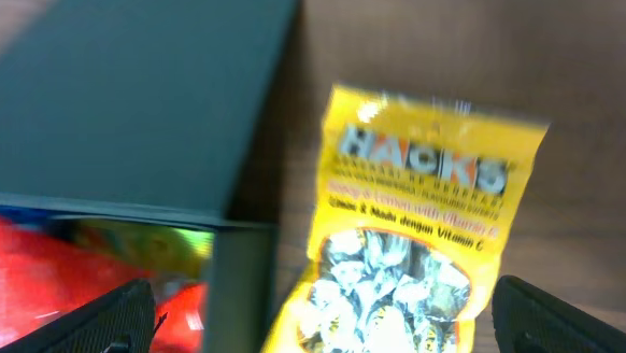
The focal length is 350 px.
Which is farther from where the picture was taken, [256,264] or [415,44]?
[415,44]

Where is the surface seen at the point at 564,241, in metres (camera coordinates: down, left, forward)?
(0.035, -0.134, 0.182)

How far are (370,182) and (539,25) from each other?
138mm

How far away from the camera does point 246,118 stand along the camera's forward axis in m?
0.167

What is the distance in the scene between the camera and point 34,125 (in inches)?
7.22

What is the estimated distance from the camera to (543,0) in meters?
0.201

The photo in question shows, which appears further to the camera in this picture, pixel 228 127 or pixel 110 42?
pixel 110 42

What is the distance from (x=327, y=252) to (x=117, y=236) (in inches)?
5.04

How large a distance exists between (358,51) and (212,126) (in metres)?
0.108

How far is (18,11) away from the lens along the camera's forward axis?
0.277 meters

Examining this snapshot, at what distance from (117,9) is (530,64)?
0.882ft

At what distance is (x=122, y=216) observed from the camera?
14.7 centimetres

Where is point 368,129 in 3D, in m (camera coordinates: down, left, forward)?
(-0.025, -0.029, 0.184)

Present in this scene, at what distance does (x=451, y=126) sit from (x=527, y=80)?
6.3 cm

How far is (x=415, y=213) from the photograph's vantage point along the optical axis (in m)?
0.173

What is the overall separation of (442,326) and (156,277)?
145 millimetres

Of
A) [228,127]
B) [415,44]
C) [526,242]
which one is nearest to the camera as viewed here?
[228,127]

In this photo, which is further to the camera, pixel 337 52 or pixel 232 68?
pixel 337 52

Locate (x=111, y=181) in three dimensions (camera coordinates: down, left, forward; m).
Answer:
(0.002, 0.090, 0.156)

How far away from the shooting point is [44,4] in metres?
0.273

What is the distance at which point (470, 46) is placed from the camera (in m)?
0.205

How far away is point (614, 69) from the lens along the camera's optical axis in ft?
0.618

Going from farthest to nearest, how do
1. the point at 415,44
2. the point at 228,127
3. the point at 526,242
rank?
1. the point at 415,44
2. the point at 526,242
3. the point at 228,127
